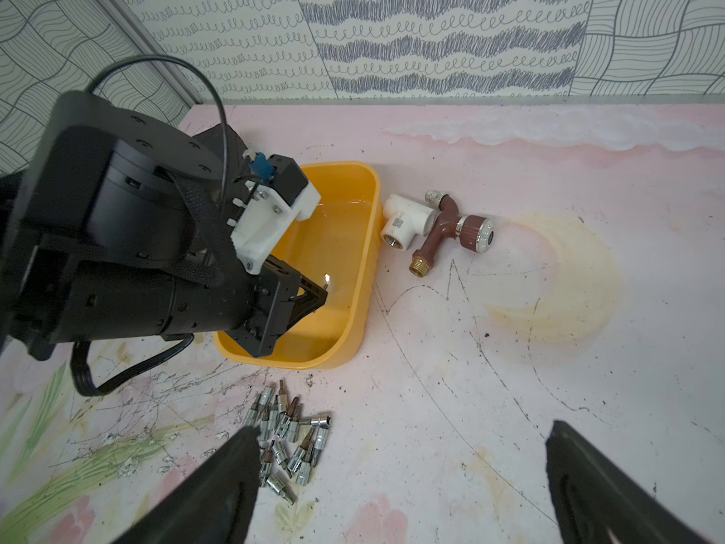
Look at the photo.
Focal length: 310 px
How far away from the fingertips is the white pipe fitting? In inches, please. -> 11.7
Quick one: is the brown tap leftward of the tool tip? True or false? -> false
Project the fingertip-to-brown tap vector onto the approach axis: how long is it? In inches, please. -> 10.3
